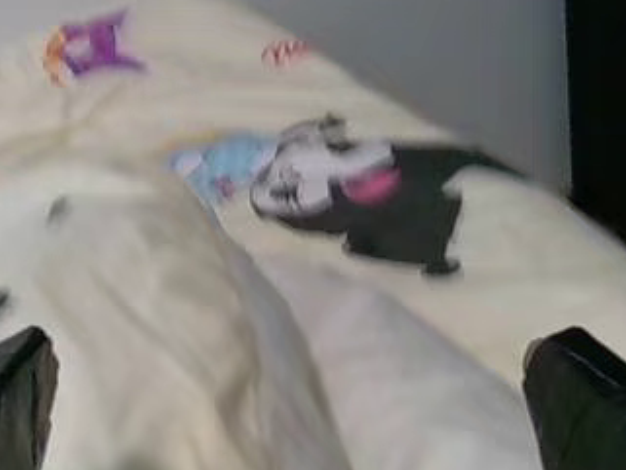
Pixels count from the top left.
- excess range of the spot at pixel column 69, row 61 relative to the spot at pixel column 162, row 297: 59.3 cm.
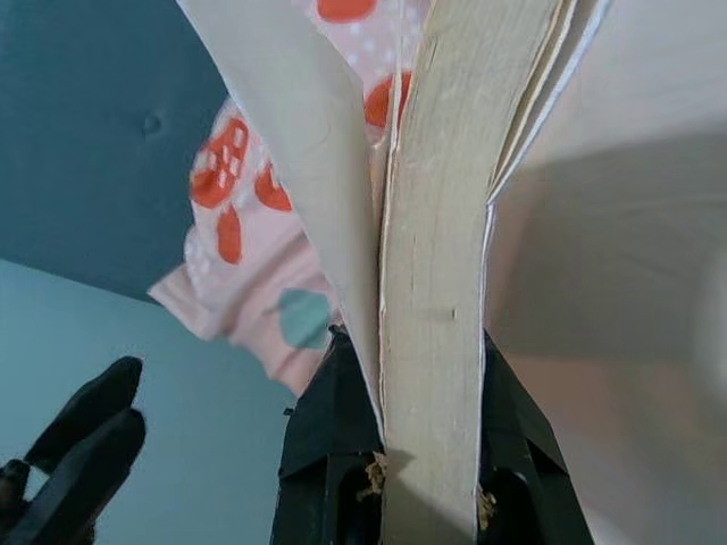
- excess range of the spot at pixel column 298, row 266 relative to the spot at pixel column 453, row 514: 30.8 cm.
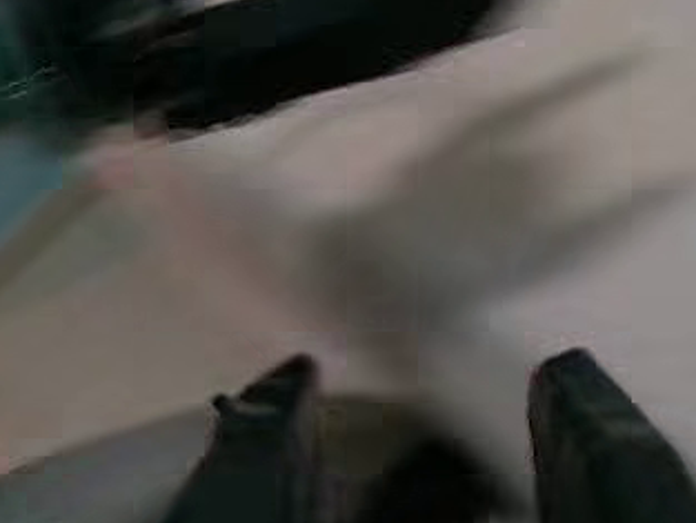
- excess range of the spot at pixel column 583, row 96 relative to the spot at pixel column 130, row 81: 10.6 cm.
